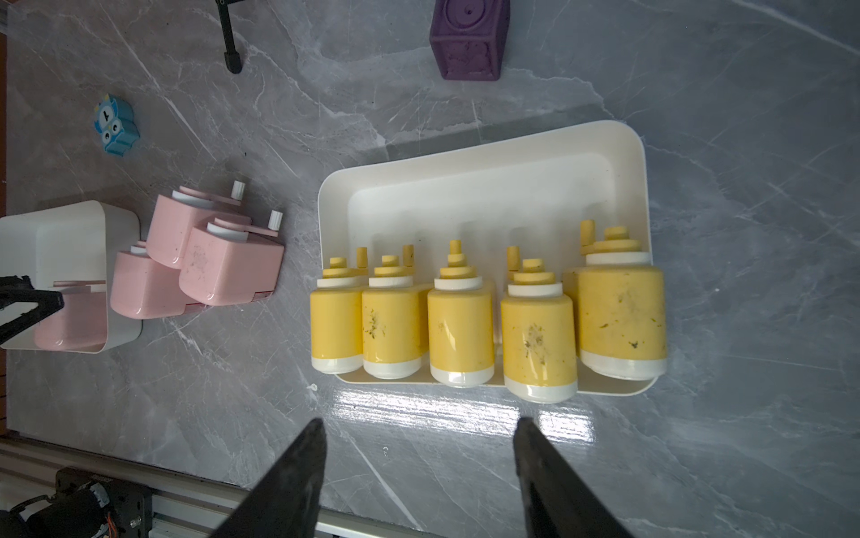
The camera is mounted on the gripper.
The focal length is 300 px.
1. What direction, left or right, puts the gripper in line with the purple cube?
Right.
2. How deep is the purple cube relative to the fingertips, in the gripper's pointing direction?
22.9 cm.
